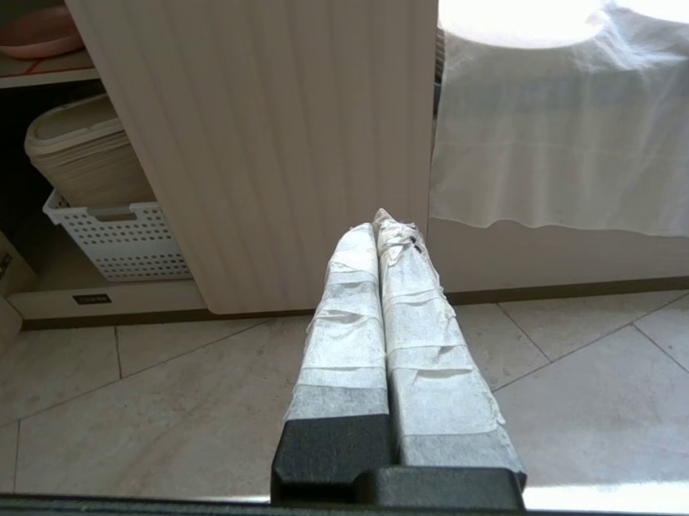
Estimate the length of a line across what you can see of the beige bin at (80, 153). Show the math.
True span ≈ 18.3 cm
Opposite edges: (58, 106), (105, 207)
Apparent span = √((105 − 58)² + (207 − 106)²) = 111 px
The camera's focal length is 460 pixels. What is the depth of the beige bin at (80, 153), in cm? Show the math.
Depth = focal length × true span ÷ apparent span = 460 × 18.3 ÷ 111 = 75.8 cm
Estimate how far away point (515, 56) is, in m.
0.573
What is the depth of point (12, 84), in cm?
68.0
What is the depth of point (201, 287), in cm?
83.3
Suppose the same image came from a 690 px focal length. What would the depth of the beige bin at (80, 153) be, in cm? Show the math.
Depth = focal length × true span ÷ apparent span = 690 × 18.3 ÷ 111 = 113.8 cm
